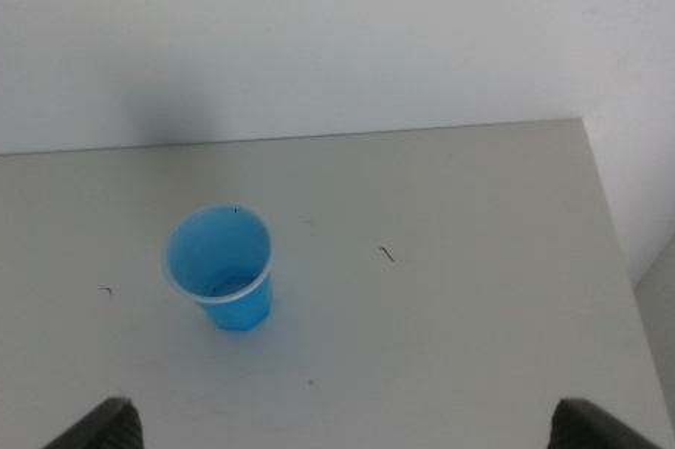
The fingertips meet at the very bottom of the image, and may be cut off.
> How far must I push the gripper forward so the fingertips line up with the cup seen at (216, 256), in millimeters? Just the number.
335
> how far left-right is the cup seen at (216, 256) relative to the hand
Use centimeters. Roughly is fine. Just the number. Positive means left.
+7
